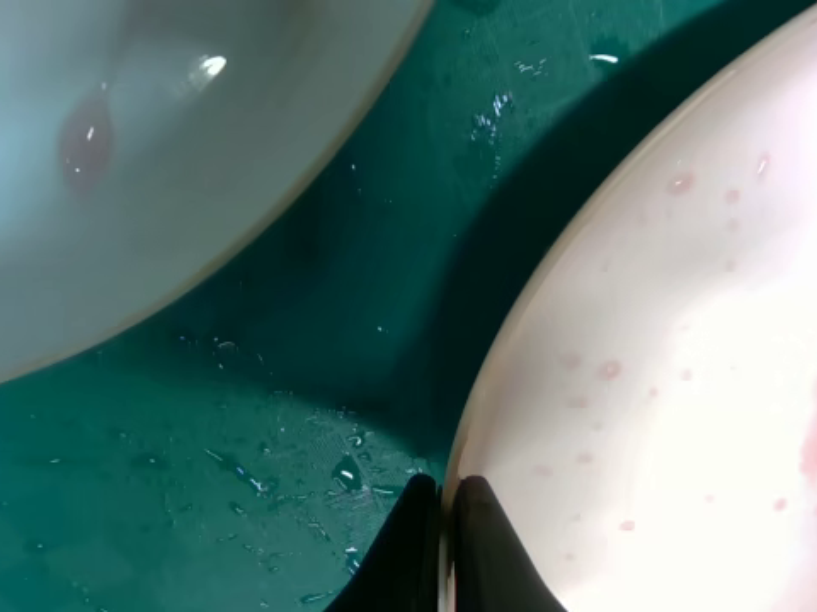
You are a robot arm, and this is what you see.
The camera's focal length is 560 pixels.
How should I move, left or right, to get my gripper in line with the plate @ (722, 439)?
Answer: right
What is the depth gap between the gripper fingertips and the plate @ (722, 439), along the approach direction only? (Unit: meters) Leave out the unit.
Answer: 0.016
